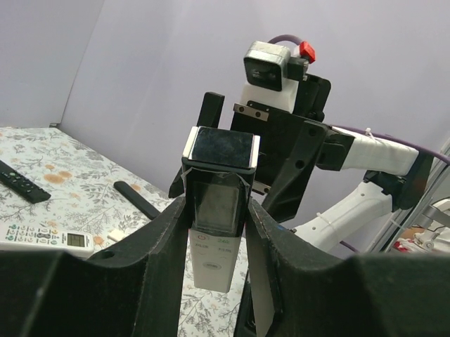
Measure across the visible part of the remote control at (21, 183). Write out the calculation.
True span ≈ 3.5 cm
Opposite edges: (16, 192), (26, 177)
Span in the image = sqrt((26 - 16)^2 + (192 - 177)^2) = 18 px
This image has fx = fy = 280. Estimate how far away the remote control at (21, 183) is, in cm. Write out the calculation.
Depth = focal length * true span / span in the image = 280 * 3.5 / 18 = 54.4 cm
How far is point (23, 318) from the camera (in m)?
0.030
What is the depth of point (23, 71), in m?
0.701
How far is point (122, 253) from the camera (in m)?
0.074
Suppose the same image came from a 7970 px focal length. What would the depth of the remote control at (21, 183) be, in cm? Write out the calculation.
Depth = focal length * true span / span in the image = 7970 * 3.5 / 18 = 1549.7 cm
